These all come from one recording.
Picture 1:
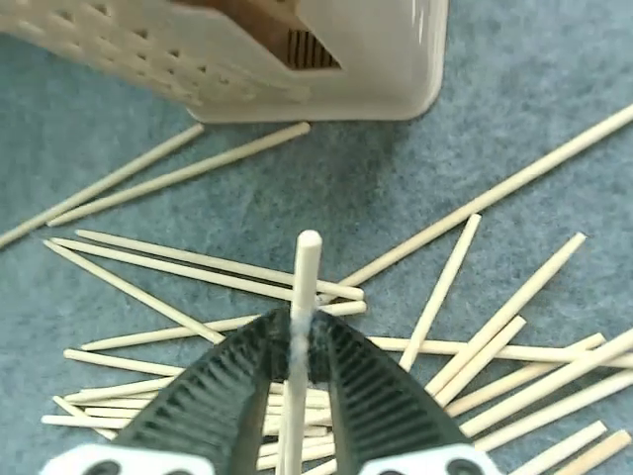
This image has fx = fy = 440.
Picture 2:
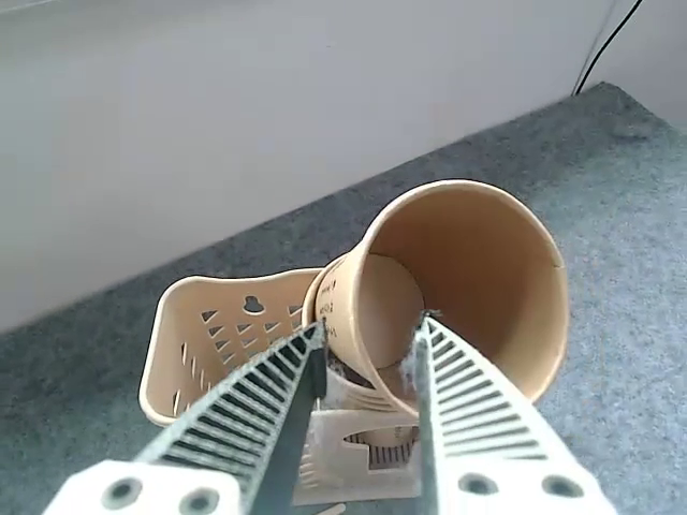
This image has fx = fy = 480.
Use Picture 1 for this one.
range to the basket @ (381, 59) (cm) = 15.8
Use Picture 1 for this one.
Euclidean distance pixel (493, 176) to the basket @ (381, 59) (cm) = 7.8
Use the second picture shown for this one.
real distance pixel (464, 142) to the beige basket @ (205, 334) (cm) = 40.2
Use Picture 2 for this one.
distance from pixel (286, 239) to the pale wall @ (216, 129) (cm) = 12.7
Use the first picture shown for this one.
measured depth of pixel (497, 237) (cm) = 19.8
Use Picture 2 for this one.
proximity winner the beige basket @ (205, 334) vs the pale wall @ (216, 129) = beige basket
